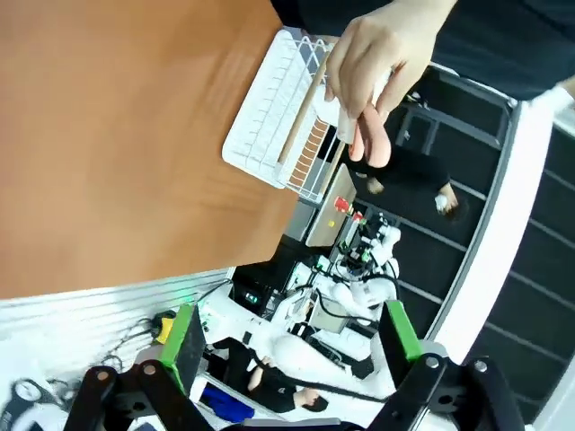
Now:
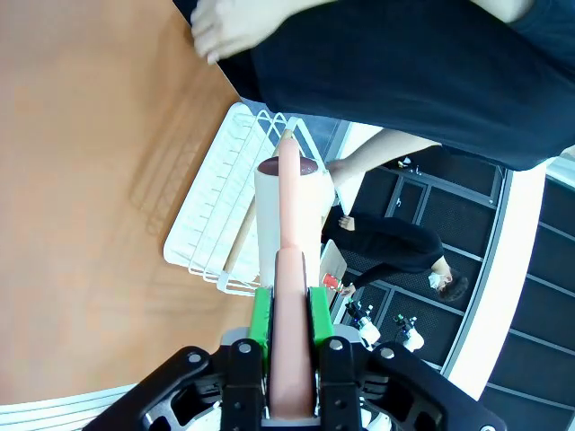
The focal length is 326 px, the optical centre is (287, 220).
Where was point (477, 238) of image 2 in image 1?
[482, 176]
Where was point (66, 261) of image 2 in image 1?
[149, 151]
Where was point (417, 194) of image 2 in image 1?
[425, 129]
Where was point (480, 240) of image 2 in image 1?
[484, 178]
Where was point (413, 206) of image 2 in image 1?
[421, 141]
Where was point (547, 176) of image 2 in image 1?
[555, 125]
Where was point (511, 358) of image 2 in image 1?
[509, 299]
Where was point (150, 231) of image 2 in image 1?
[213, 130]
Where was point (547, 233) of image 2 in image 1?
[551, 181]
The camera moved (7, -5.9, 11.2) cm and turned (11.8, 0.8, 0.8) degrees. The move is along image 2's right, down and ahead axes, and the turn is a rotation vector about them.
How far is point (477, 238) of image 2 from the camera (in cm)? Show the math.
In image 1: (482, 176)
Lens distortion: too large to triangulate
Depth ≈ 413.5 cm
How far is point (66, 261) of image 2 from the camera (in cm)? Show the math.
In image 1: (149, 151)
Lens distortion: too large to triangulate
Depth ≈ 34.7 cm
